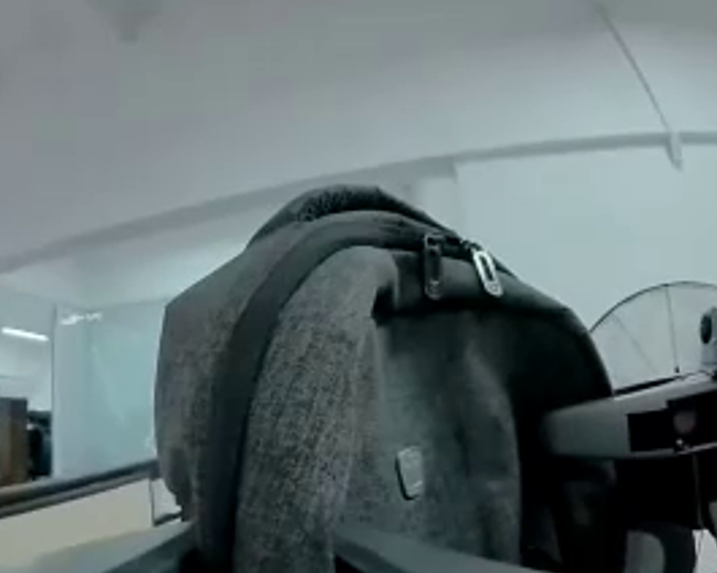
Operator: How far is the point at (123,36) from me, looking through this camera (m)? Digits only.
Robot: 2.12
Operator: What is the Euclidean distance between the point at (280,171) and the point at (31,533) (m)? Digits only.
Robot: 1.67
Operator: Based on this photo, what's the distance between the point at (123,36) and the point at (504,50) (m)? Digits only.
Robot: 2.21
